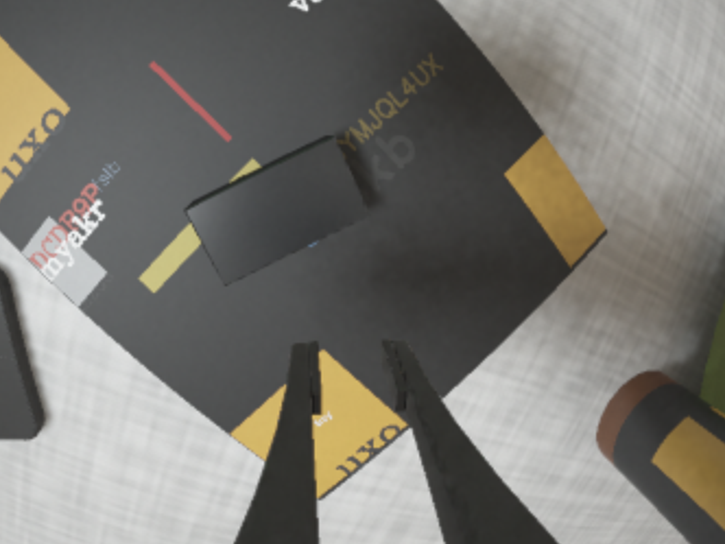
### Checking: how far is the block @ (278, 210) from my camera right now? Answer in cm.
Somewhere near 13.0 centimetres.

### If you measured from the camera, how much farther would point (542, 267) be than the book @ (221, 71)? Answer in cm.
About 3.9 centimetres further away.

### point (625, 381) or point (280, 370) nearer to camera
Going with point (280, 370).

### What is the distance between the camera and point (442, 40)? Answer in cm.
Its depth is about 14.5 centimetres.

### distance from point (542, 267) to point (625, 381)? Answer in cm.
About 9.0 centimetres, straight-line.

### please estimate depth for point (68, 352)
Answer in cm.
It's about 15.6 centimetres away.

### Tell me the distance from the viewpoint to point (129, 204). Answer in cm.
I'd say 13.9 centimetres.

